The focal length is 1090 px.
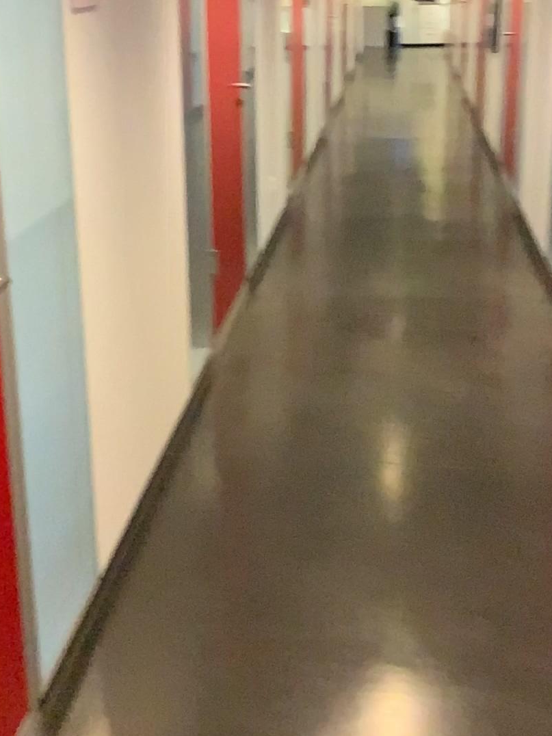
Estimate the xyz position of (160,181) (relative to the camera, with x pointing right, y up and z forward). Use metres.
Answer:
(-0.35, 0.56, 3.22)

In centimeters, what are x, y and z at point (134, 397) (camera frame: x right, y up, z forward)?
(-43, -9, 333)

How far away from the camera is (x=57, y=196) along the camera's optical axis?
7.70 feet

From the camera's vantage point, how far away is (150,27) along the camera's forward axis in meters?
3.13

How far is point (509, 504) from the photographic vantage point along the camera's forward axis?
3348 mm

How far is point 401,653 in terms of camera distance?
2.67 meters

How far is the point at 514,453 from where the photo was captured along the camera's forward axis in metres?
3.68

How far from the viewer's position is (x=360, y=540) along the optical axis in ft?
10.4

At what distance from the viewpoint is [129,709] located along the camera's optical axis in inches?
97.3

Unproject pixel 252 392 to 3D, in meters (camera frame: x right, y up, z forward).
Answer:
(-0.09, -0.09, 4.23)

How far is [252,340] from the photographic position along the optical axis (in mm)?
4781

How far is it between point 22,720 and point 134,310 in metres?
1.36

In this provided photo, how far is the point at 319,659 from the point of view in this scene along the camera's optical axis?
2651 mm
